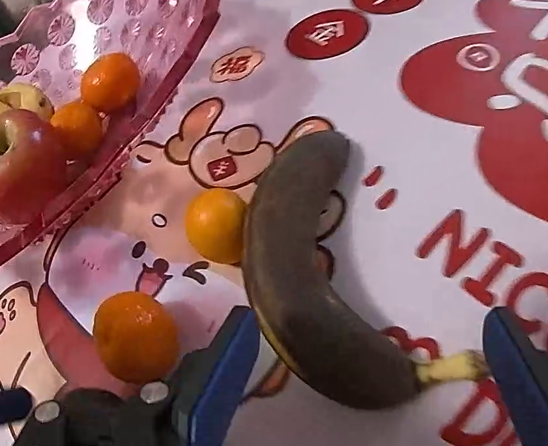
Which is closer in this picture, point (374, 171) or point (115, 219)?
point (374, 171)

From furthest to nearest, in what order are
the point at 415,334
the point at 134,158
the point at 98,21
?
the point at 98,21
the point at 134,158
the point at 415,334

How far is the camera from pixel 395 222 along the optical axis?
0.181 meters

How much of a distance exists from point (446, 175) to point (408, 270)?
0.182ft

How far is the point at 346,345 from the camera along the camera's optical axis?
0.448ft

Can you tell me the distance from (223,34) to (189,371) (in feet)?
0.872

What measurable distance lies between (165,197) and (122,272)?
0.161 feet

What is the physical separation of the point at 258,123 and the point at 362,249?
3.98 inches

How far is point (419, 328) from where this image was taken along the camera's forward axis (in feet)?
0.514

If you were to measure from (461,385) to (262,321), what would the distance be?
85 mm

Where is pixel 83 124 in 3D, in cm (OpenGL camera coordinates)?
(-12.6, 6.0, -23.2)

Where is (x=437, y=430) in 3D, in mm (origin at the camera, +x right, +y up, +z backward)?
(61, -85, -136)

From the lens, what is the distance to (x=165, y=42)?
25.6 centimetres

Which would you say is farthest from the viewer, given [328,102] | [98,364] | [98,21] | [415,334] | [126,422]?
[98,21]

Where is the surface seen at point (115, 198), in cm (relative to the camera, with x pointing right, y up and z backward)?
(-10.0, 1.4, -23.5)

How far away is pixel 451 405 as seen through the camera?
5.46 inches

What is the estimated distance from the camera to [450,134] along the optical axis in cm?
19.5

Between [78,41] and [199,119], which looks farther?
[78,41]

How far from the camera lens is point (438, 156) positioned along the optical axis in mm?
191

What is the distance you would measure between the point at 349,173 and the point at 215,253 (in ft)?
0.258

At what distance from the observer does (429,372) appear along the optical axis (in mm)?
140

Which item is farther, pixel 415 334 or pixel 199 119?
pixel 199 119

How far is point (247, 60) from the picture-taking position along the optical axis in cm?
26.2
